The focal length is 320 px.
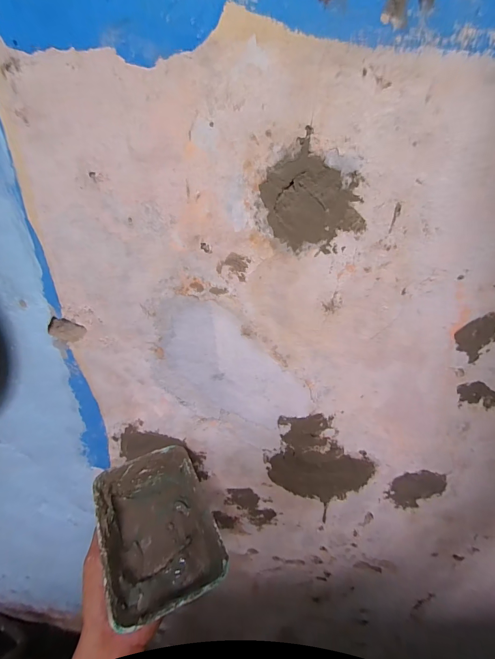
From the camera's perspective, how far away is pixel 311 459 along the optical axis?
0.449 m

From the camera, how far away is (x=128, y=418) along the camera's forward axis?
0.438 meters

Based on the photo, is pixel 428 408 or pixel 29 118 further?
pixel 428 408

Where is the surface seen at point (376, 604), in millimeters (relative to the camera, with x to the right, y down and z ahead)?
(262, 560, 643)

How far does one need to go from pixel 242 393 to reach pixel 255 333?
89 millimetres

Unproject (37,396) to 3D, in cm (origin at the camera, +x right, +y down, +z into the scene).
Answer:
(-28.7, 9.2, 43.4)

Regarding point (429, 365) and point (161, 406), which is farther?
point (161, 406)

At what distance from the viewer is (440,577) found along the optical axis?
584 mm

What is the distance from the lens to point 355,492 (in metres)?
0.482

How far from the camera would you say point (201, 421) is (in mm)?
430

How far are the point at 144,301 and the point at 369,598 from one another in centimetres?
73.0

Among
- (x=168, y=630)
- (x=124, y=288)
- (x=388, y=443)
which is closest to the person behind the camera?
(x=124, y=288)

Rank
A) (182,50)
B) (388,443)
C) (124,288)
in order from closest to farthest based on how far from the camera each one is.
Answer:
(182,50) → (124,288) → (388,443)

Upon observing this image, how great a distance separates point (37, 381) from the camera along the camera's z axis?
16.40 inches

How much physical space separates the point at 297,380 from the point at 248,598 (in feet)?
2.000

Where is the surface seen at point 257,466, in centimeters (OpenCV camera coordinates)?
(1.4, 20.3, 46.9)

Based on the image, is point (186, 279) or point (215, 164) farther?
point (186, 279)

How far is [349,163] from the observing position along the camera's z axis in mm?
259

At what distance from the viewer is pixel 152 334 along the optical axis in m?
0.361

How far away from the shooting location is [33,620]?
2.785 ft

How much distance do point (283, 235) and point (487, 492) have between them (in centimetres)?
47.4

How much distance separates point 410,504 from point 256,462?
0.818ft

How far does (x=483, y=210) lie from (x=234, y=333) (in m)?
0.253
